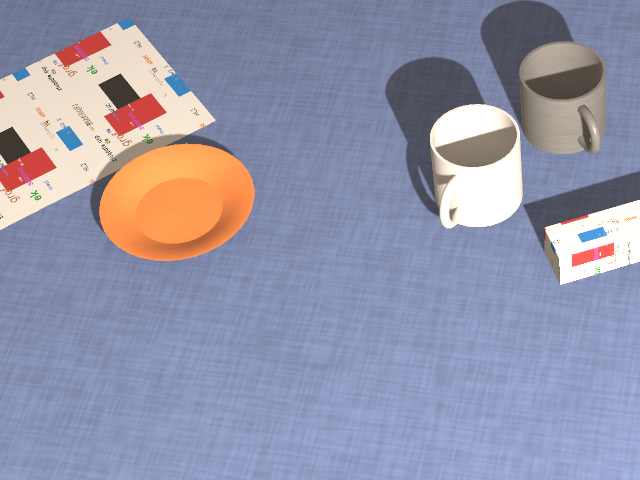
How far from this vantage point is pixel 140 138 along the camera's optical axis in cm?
205.2

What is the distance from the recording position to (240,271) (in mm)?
1911

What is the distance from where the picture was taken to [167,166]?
2.005 metres

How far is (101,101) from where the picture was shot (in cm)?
209.7

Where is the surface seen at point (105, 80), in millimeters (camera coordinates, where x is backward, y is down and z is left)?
(-2119, -180, 242)

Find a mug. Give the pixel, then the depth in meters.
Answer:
(560, 81), 2.005 meters

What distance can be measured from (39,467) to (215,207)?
349 mm

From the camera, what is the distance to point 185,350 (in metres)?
1.852

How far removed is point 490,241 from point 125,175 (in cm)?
39.7

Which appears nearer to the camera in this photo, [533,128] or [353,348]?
[353,348]

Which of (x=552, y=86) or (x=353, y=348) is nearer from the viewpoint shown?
(x=353, y=348)

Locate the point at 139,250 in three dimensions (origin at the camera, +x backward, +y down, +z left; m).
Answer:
(-1.924, 0.011, 0.185)

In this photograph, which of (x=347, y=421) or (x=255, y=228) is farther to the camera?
(x=255, y=228)

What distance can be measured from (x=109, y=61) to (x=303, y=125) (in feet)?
0.840

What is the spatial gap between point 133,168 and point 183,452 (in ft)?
1.198

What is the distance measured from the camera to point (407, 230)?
6.304ft

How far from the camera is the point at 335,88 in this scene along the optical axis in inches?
81.44

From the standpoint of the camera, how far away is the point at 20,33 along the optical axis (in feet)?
7.177
